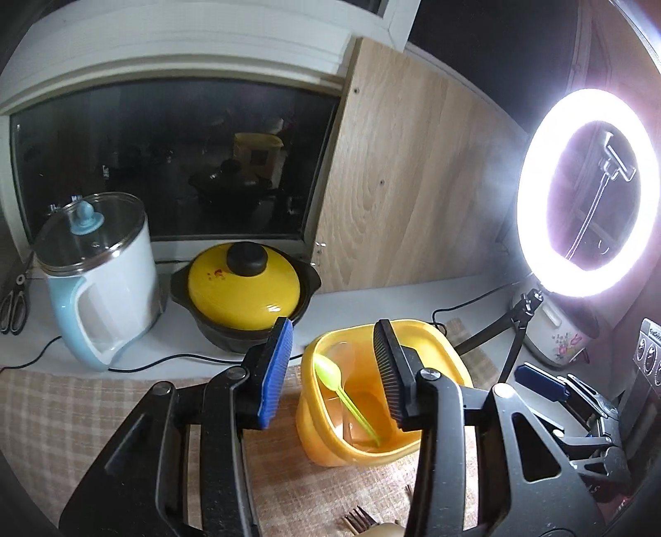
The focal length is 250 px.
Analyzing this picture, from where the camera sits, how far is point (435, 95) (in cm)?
31.9

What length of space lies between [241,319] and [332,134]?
0.862 ft

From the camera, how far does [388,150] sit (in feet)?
1.14

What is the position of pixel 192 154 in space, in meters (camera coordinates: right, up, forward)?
(-0.220, 0.168, 0.334)

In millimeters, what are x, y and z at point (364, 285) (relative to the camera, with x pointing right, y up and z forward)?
(63, -46, 484)

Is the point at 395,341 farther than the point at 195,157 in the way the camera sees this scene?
No

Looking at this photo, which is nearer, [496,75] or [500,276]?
[496,75]

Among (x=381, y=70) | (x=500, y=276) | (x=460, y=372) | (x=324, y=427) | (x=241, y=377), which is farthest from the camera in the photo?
(x=500, y=276)

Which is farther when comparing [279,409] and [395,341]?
[279,409]

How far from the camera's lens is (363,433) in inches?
9.99

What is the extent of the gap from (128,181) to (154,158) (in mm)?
65

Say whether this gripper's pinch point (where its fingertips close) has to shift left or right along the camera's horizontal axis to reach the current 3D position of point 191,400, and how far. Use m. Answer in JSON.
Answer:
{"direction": "left", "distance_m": 0.046}

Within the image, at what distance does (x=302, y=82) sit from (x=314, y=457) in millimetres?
468

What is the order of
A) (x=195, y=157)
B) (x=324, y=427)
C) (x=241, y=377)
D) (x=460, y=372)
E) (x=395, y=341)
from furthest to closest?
(x=195, y=157), (x=460, y=372), (x=324, y=427), (x=395, y=341), (x=241, y=377)

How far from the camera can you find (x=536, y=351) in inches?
16.67

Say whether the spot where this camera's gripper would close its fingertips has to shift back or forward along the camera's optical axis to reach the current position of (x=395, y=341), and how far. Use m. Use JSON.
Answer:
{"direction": "back", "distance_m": 0.034}

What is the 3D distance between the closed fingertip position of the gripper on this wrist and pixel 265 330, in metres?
0.16

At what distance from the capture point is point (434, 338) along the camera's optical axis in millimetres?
233

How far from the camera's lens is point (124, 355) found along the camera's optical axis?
23.5cm

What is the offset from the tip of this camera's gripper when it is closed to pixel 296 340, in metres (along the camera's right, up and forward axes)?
(-0.050, -0.079, 0.224)

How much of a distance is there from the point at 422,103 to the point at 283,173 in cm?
26.1

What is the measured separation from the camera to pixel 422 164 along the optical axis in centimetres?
38.5

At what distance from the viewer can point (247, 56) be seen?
0.734 ft

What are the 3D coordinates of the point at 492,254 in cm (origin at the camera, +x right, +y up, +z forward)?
(48.6, 2.1, 66.1)

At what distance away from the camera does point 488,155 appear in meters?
0.43

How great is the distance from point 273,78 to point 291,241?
12.40 inches

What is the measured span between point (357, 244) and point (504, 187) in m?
0.43
